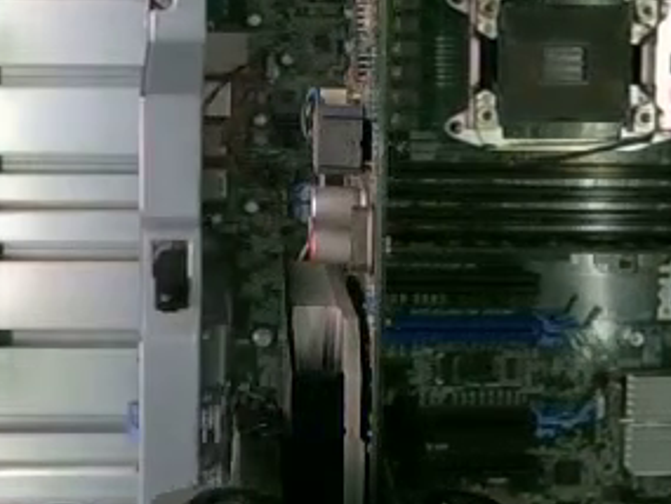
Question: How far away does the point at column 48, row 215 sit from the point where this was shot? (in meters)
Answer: The camera is 0.415 meters from the point at column 48, row 215.

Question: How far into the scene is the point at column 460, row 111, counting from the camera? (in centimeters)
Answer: 40.2 centimeters or so.

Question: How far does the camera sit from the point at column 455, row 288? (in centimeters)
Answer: The depth is 41.3 centimeters.

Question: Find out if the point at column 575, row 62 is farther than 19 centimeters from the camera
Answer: yes

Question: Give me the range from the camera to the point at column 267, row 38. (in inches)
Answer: About 15.4 inches from the camera.

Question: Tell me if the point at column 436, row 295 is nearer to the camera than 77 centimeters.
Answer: yes

